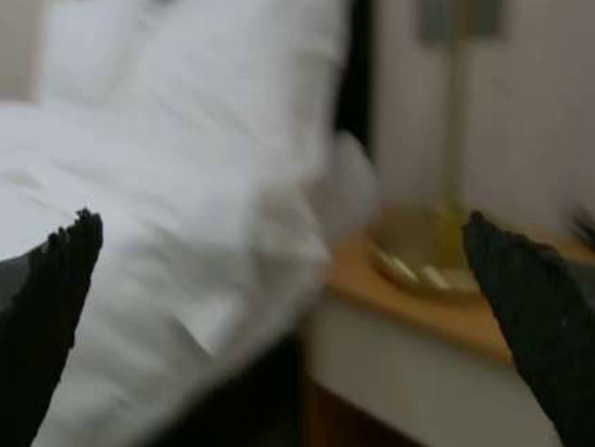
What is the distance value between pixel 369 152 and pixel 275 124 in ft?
0.951

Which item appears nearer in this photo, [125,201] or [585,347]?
[585,347]

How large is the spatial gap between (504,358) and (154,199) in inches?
17.51

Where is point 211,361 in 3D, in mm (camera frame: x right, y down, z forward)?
(-123, 146, 620)

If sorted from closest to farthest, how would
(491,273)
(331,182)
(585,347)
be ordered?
(585,347)
(491,273)
(331,182)

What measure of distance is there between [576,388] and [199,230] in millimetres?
493

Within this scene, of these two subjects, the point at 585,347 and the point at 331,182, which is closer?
the point at 585,347

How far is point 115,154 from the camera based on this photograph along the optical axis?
0.650 m

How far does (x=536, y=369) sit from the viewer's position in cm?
10.3

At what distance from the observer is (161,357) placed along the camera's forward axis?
1.843ft

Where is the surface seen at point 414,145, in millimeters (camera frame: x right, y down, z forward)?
(244, -123, 979)

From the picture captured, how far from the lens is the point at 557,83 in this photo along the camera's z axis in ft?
2.611

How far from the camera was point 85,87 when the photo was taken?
122.9 centimetres

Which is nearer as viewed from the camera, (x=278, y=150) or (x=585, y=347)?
(x=585, y=347)

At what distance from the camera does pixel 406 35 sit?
3.075 ft

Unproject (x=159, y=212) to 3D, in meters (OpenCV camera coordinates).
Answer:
(-0.178, -0.011, 0.560)

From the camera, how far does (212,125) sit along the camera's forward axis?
2.884 ft

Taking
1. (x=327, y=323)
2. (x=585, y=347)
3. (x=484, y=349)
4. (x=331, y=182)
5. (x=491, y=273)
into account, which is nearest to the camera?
(x=585, y=347)

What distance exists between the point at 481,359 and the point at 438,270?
109 millimetres

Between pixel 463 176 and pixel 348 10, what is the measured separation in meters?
0.344

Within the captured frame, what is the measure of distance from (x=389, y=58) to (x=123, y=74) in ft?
2.338

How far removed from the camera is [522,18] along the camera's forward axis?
0.808 metres

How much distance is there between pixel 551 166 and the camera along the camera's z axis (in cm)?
82.9
